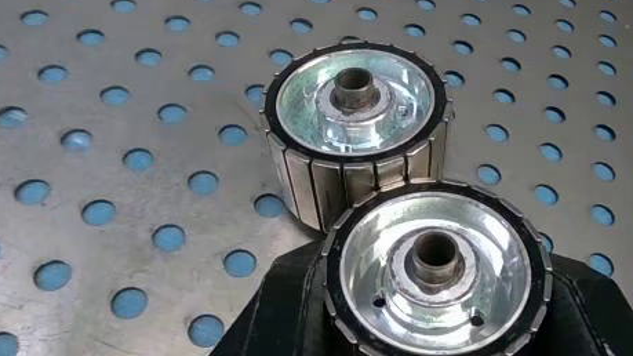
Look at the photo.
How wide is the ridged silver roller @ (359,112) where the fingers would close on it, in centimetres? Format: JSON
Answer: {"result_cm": 3.8}
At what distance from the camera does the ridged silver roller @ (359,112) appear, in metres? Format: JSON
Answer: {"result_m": 0.108}
